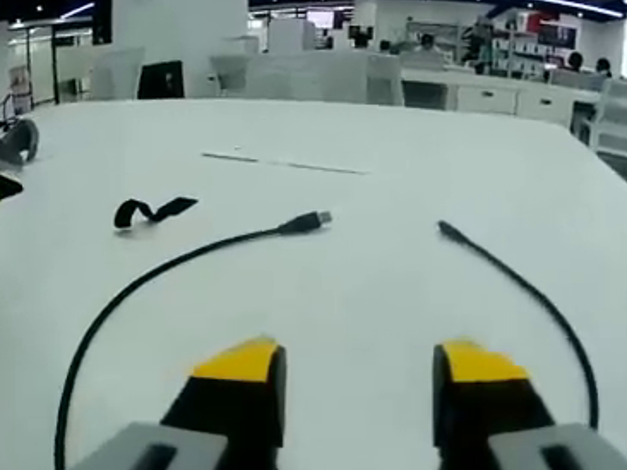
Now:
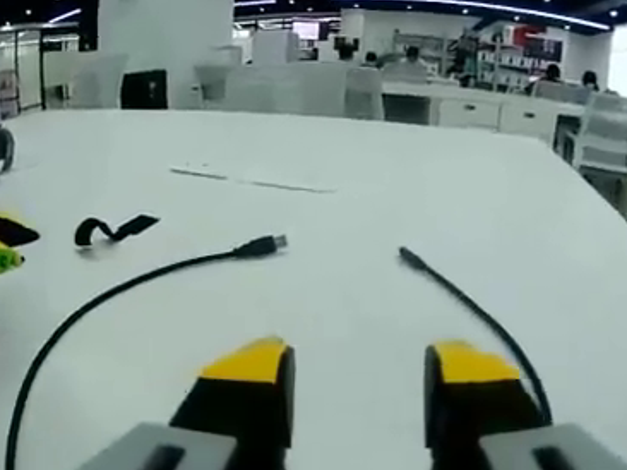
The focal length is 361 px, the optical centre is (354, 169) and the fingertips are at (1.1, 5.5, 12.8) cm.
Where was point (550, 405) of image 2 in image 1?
[591, 366]
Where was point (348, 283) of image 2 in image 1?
[392, 256]
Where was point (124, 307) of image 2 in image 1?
[172, 284]
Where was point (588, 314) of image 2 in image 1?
[615, 284]
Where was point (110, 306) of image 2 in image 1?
[158, 283]
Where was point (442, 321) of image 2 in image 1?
[481, 293]
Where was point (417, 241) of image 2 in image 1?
[453, 215]
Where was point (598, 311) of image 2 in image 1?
[624, 281]
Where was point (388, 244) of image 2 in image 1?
[426, 219]
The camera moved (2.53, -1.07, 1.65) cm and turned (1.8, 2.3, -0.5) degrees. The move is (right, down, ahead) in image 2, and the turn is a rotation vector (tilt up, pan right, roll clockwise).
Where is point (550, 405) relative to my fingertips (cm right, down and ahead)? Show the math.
Match in image 1: (591, 366)
Lens distortion: too large to triangulate
Depth by eye: about 16.5 cm
Right of the camera: about 12.3 cm
Down from the camera: about 14.8 cm
Offset = (right, down, depth) - fingertips = (12.3, 14.8, 16.5) - (1.1, 5.5, 12.8) = (11.2, 9.3, 3.7) cm
If I closed now, would that point be between the fingertips? no
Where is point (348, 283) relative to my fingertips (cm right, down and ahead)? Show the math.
Match in image 1: (392, 256)
Lens distortion: small
With the camera's turn undone = (392, 256) rotated by (-1.8, -2.3, 0.5) degrees = (377, 268)
Parallax in x = 377 - 348 = 29 px
Pixels from centre = 377 - 354 = 23 px
Depth = (focal length * move right - pixels from centre * move ahead) / parallax = (361 * 2.53 - 23 * 1.65) / 29 = (913.33 - 37.95) / 29 = 875.38 / 29 = 30.2 cm
Right of the camera: about -0.5 cm
Down from the camera: about 9.9 cm
Offset = (right, down, depth) - fingertips = (-0.5, 9.9, 30.2) - (1.1, 5.5, 12.8) = (-1.6, 4.4, 17.4) cm
If I closed now, would that point be between the fingertips? no
